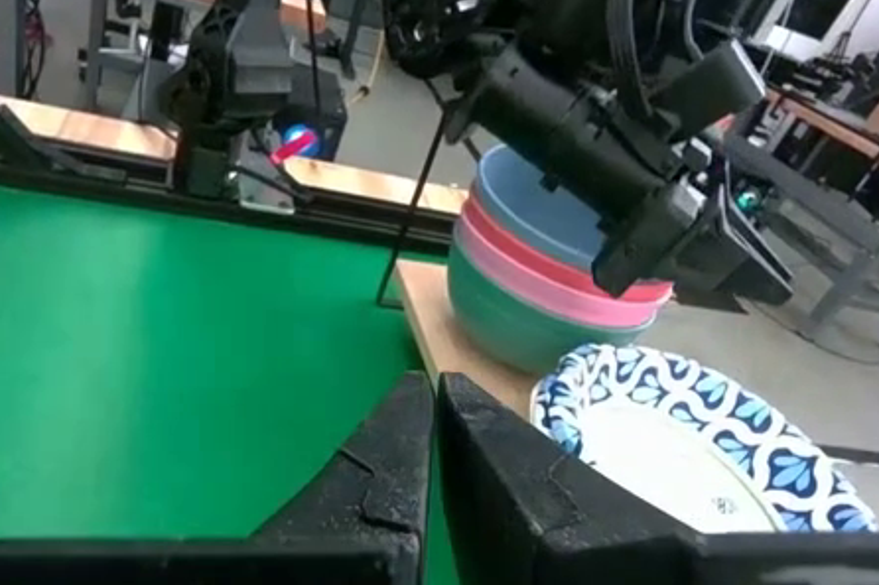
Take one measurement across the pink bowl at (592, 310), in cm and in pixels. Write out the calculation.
Real span: about 12.5 cm
Opposite edges: (455, 241), (640, 324)
Apparent span = sqrt((640 - 455)^2 + (324 - 241)^2) = 203 px
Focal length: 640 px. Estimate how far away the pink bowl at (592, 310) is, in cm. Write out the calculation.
Distance from the camera = focal length * real span / apparent span = 640 * 12.5 / 203 = 39.4 cm
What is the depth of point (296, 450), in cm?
38.9
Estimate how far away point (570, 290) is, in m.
0.373
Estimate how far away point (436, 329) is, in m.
0.465
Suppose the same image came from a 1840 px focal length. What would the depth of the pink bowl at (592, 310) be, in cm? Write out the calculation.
Distance from the camera = focal length * real span / apparent span = 1840 * 12.5 / 203 = 113.3 cm
